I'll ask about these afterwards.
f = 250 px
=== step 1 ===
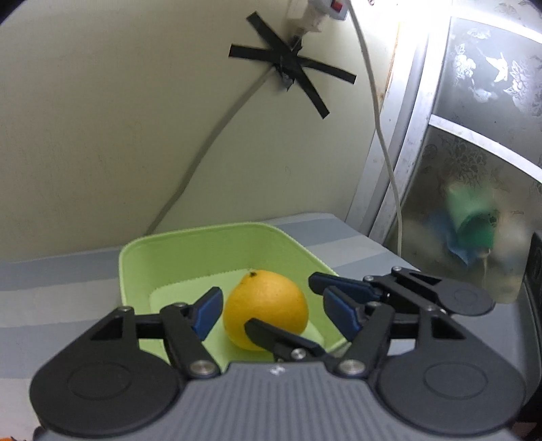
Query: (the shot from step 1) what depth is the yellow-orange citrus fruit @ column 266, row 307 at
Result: 0.158 m
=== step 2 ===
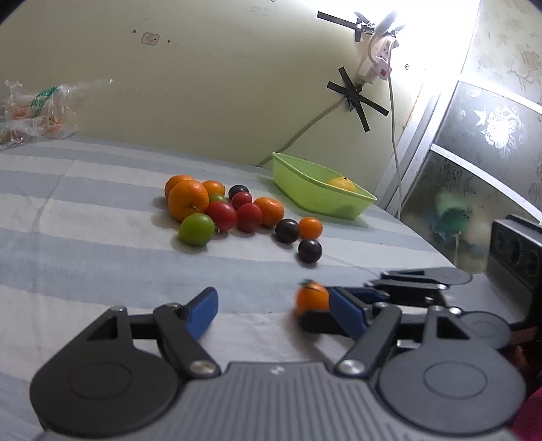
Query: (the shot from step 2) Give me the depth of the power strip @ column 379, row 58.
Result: 0.456 m
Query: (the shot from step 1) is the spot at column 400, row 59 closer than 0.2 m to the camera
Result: no
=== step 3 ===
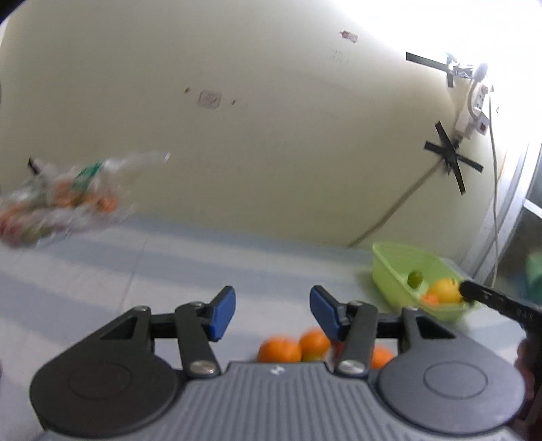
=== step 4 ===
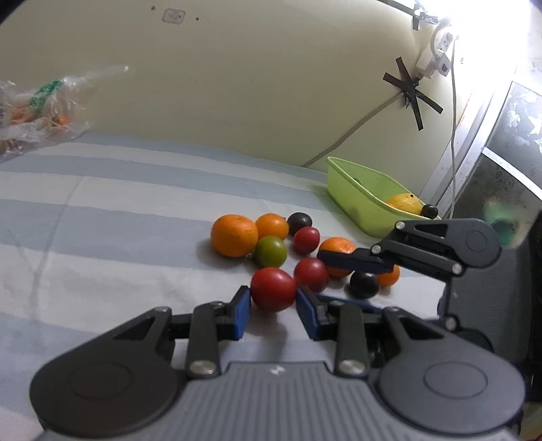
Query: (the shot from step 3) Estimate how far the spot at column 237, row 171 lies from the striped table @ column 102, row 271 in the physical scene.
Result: 0.262 m
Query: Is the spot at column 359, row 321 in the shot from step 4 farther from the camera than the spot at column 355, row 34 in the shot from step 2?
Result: no
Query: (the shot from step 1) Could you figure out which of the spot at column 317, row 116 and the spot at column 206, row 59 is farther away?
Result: the spot at column 317, row 116
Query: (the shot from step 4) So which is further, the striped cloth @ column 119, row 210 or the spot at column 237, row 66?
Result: the spot at column 237, row 66
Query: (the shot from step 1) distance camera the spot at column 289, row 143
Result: 0.372 m
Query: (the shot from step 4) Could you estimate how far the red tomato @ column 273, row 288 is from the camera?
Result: 0.147 m
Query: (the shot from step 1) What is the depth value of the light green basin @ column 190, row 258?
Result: 0.248 m
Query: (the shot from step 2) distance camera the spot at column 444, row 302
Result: 0.152 m
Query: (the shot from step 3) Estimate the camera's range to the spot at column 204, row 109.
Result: 0.350 m
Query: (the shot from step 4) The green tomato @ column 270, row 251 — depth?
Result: 0.194 m
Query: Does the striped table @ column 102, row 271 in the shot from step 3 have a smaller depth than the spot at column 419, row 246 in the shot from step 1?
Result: yes
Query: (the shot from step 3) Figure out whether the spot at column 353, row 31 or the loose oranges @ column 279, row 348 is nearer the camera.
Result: the loose oranges @ column 279, row 348
